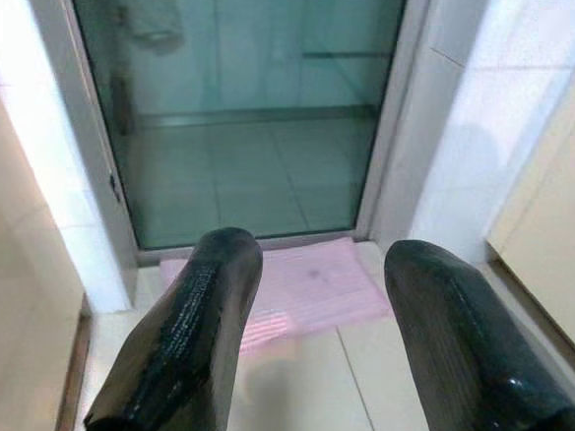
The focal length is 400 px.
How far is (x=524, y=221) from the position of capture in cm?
93.4

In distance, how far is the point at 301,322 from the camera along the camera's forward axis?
0.913 m

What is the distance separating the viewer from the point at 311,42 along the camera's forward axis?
0.817m

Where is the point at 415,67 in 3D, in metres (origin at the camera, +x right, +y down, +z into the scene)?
(0.271, -0.312, 0.841)

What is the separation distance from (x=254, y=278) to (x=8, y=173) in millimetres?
623

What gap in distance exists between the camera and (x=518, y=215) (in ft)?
3.118

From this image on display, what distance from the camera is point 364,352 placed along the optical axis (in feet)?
2.841

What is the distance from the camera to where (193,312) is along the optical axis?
0.063 m

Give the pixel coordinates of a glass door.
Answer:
[246,116]

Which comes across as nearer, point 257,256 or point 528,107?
point 257,256

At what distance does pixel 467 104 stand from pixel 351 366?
57.6 centimetres

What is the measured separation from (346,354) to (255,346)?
0.644 ft

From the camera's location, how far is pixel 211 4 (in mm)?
747

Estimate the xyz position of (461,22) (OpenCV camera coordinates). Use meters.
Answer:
(0.310, -0.346, 0.709)

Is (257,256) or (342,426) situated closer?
(257,256)

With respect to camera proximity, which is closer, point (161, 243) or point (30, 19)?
point (30, 19)

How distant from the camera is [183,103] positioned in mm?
839

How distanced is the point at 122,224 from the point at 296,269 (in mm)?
428
